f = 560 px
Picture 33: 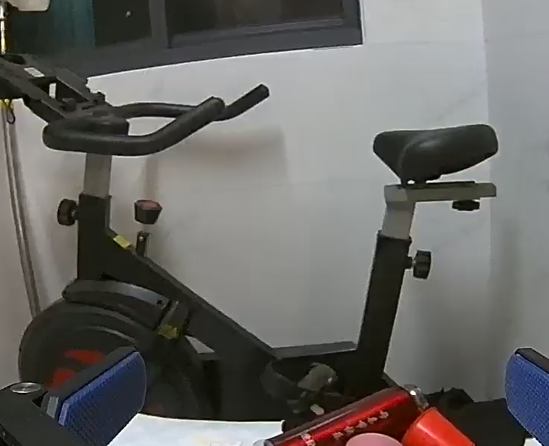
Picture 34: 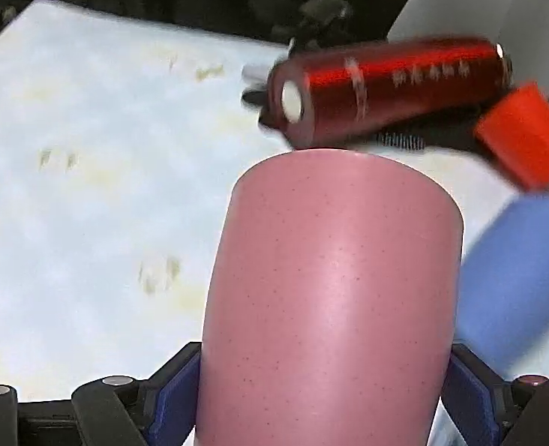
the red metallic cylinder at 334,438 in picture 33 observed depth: 570 mm
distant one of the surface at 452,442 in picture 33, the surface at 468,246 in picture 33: the surface at 468,246 in picture 33
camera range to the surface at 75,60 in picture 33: 1189 mm
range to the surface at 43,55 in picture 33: 1195 mm
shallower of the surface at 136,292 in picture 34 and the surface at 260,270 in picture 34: the surface at 260,270 in picture 34
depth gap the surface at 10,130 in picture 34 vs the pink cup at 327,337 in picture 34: 237 mm
